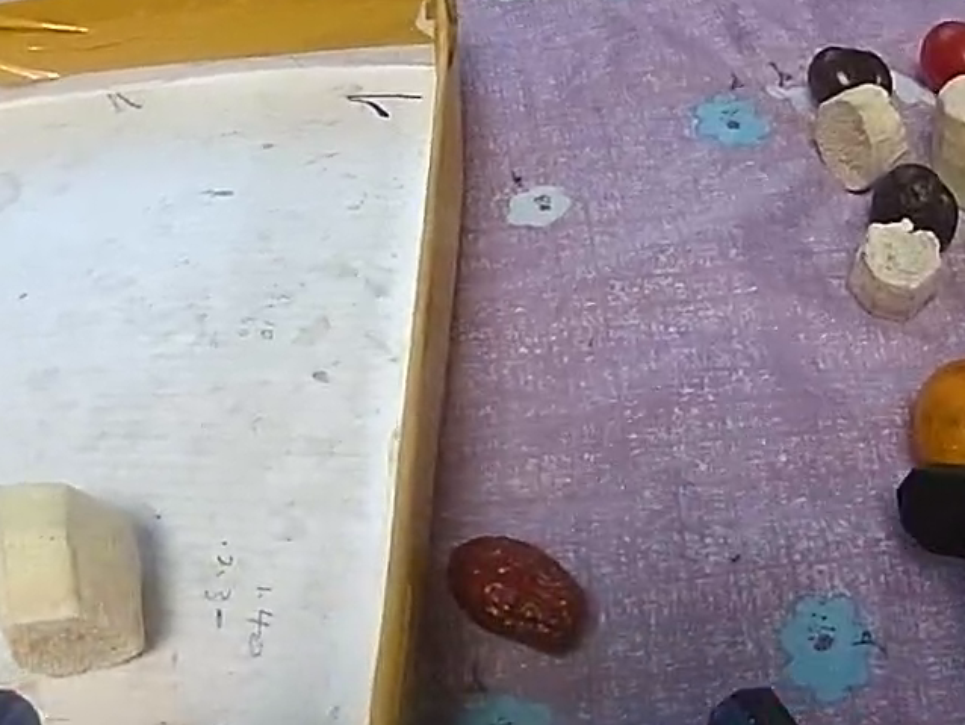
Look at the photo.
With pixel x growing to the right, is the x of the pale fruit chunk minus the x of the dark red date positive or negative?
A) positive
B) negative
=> B) negative
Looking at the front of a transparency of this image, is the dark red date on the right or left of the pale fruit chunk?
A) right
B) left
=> A) right
